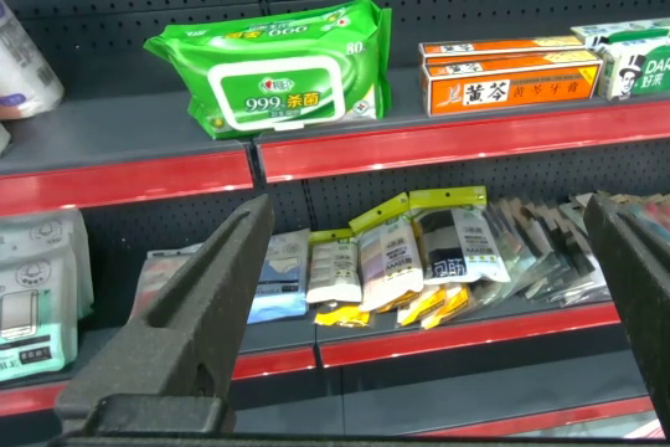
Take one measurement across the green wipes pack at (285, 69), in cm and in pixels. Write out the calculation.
Actual size ≈ 18.5 cm
Edge pixels: (186, 83), (387, 56)
Size in pixels = sqrt((387 - 186)^2 + (83 - 56)^2) = 203 px
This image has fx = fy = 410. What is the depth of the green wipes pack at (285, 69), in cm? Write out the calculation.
Distance from the camera = focal length * actual size / size in pixels = 410 * 18.5 / 203 = 37.4 cm
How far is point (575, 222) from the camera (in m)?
0.834
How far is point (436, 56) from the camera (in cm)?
44.3
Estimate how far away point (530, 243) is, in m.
0.778
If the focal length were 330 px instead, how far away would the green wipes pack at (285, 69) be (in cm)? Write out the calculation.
Distance from the camera = focal length * actual size / size in pixels = 330 * 18.5 / 203 = 30.1 cm
